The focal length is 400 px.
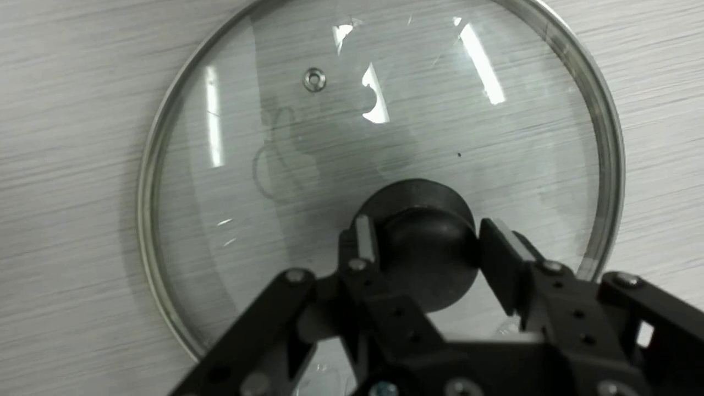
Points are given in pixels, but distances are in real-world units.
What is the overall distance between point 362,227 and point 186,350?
13.0 centimetres

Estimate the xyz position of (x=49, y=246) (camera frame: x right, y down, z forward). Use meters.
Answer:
(-0.159, 0.025, 0.211)

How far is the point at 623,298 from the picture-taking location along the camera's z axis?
113 millimetres

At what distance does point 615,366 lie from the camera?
0.256 ft

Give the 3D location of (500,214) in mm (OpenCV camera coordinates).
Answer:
(84, 9, 229)

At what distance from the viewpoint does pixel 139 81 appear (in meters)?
0.196

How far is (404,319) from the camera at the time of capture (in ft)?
0.308

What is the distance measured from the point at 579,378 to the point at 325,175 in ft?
0.515

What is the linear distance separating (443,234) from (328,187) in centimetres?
7.9

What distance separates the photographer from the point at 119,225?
213mm

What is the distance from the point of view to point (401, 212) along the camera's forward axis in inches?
6.40

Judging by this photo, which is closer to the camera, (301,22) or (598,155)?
(301,22)

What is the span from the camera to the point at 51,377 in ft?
0.750

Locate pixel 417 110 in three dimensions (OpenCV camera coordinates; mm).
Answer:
(34, -47, 212)

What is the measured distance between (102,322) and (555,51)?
0.285 m

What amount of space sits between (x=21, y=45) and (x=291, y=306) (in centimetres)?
18.8

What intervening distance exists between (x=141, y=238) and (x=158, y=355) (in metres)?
0.078

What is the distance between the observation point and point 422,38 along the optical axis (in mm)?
202

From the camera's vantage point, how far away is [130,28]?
0.191 metres

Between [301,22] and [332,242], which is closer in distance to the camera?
[301,22]
